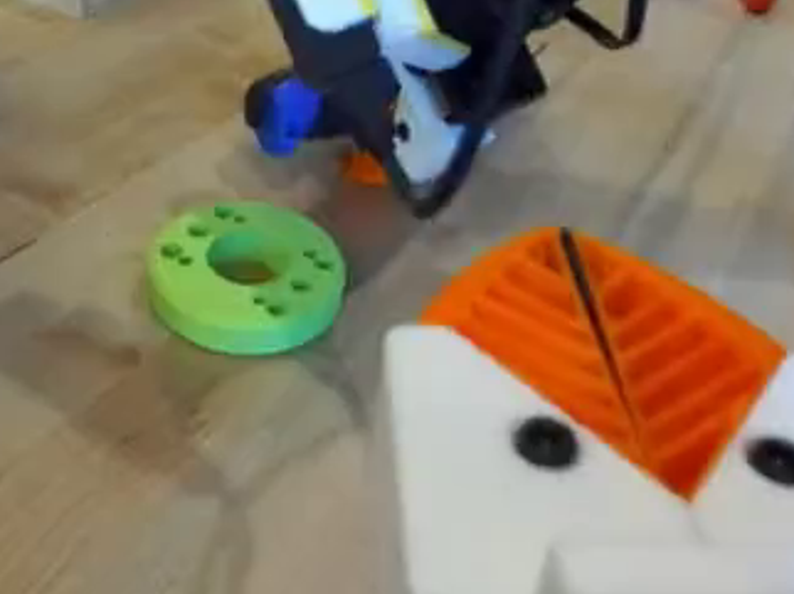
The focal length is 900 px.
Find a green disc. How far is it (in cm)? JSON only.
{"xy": [245, 264], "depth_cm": 42.2}
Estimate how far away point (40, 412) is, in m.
0.347
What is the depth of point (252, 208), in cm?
43.6
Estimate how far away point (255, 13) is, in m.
0.647
